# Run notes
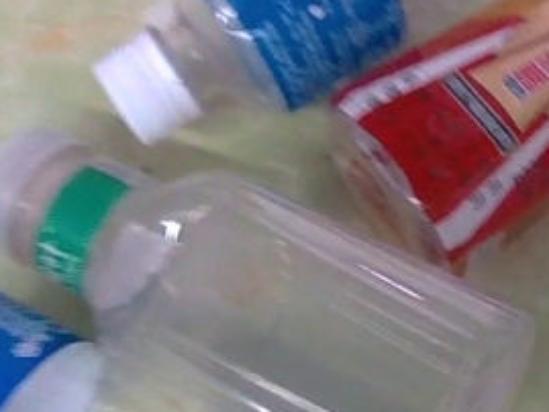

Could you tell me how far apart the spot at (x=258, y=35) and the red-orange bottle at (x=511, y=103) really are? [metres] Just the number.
0.073
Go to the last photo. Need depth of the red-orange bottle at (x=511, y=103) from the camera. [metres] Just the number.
0.202
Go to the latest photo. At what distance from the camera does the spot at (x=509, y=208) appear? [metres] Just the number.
0.204
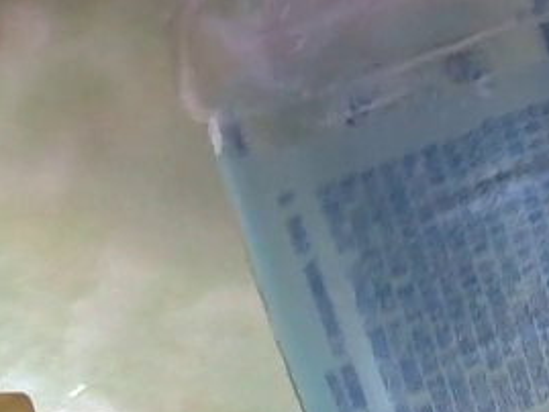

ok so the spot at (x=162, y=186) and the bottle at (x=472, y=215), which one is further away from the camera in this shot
spot at (x=162, y=186)
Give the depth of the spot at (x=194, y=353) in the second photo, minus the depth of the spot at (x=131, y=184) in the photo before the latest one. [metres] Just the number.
-0.086
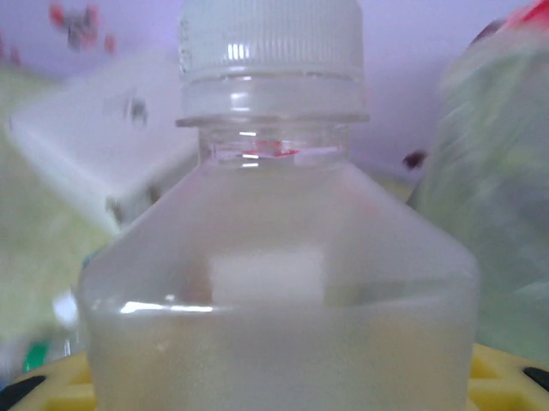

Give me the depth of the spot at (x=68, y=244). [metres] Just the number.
0.418
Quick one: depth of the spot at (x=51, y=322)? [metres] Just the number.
0.362
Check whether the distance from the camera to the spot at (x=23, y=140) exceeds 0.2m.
yes
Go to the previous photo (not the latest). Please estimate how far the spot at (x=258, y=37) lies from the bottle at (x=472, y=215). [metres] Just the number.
0.029
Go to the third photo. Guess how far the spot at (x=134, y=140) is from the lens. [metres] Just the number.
0.410
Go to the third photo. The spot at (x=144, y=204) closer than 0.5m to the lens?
yes
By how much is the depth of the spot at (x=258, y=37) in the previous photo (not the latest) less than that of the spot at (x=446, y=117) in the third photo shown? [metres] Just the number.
0.105
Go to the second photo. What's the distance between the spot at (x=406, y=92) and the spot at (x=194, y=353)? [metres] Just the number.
0.080
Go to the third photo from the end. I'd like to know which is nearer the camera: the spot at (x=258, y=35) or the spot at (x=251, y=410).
spot at (x=251, y=410)
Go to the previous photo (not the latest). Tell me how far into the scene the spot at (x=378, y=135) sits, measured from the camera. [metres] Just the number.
0.081
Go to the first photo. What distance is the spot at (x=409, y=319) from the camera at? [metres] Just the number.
0.188
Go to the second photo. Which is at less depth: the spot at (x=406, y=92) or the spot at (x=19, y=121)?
spot at (x=406, y=92)
